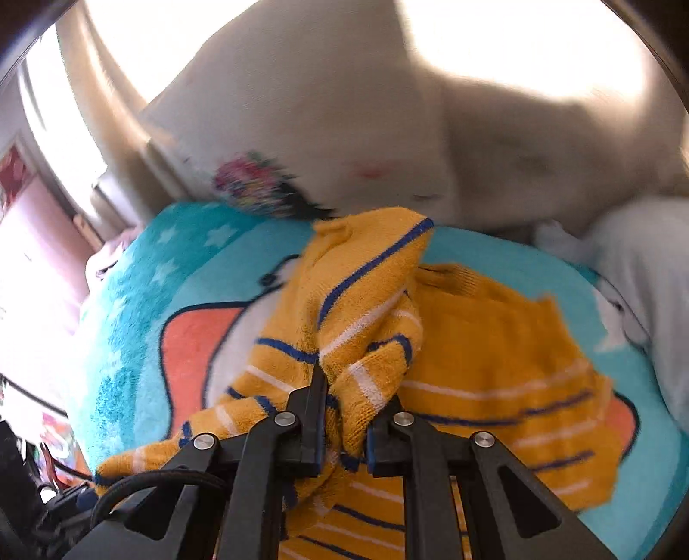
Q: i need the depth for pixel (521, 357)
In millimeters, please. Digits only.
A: 167
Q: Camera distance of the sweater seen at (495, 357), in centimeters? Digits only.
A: 17.2
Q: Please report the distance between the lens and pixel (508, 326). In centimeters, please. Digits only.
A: 18.1
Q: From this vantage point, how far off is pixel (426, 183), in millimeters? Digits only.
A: 265
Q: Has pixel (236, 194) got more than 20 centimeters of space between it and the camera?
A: Yes.
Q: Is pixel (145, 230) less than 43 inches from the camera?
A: Yes.
